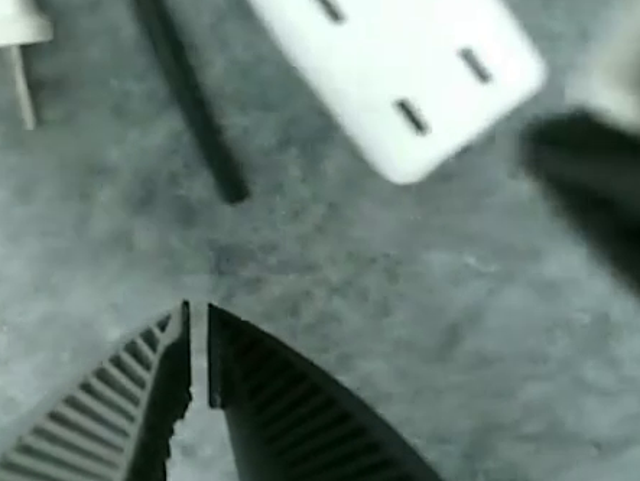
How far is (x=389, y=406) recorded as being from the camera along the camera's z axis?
143 millimetres

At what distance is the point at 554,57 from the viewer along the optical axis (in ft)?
0.409

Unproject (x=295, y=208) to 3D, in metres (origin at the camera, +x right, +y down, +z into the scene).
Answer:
(-0.005, -0.006, 0.132)

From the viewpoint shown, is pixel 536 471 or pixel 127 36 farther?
pixel 536 471

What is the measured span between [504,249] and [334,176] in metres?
0.037

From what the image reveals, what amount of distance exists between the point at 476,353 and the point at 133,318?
0.073 meters

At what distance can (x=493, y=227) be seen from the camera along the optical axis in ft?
0.437

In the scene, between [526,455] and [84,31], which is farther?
[526,455]

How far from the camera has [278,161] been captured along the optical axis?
13.0cm

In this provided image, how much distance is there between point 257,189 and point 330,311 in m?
0.030

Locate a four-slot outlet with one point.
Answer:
(379, 20)

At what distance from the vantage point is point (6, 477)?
8.2cm

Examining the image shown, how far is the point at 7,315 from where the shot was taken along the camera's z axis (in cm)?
13.8

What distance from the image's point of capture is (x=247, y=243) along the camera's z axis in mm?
134

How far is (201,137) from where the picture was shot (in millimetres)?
126

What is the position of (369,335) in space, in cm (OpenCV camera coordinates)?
(1.0, 2.0, 13.9)

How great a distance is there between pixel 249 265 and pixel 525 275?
56mm
